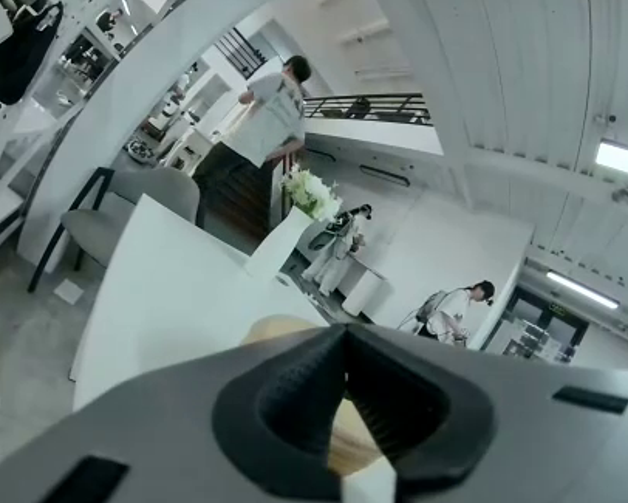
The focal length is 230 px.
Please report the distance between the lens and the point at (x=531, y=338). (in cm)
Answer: Approximately 326 centimetres
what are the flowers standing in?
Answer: they're in a white vase.
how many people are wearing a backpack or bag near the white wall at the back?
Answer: there are two of them.
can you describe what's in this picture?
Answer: it's a tilted view of a bright white indoor space with a few people, a white table, a grey chair and some flowers, with a dark gripper in the foreground.
